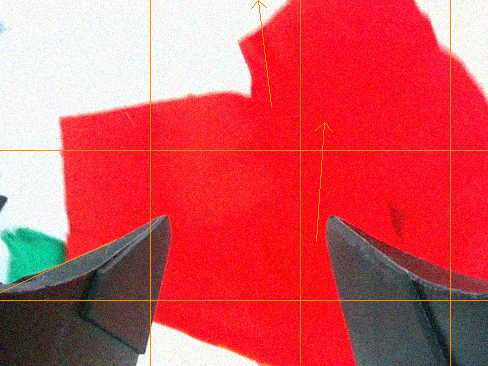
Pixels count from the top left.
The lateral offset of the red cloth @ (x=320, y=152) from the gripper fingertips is 71 millimeters right.
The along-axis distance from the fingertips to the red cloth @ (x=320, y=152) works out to 137 millimeters.
